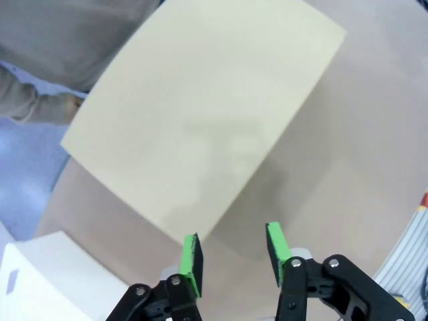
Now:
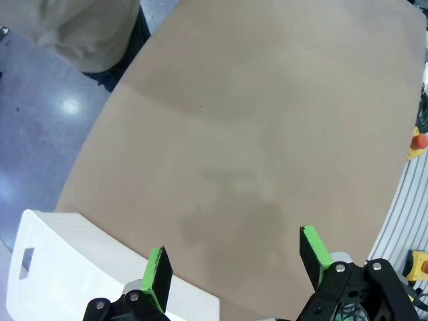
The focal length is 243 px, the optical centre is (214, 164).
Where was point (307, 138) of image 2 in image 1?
[315, 194]
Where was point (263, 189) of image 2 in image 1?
[256, 241]
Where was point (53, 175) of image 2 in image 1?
[44, 142]
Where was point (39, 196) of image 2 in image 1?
[29, 162]
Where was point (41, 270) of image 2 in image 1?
[25, 284]
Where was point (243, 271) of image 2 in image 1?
[222, 310]
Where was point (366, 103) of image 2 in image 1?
[386, 160]
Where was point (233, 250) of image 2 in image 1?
[216, 292]
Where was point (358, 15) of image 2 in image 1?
[400, 50]
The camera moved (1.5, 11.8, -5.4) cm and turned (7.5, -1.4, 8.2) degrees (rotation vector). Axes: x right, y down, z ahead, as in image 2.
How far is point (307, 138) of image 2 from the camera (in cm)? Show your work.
In image 1: (315, 194)
Lens distortion: too large to triangulate
Depth ~ 41.4 cm
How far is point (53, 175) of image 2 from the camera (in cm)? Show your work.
In image 1: (44, 142)
Lens distortion: too large to triangulate
Depth ~ 150.1 cm
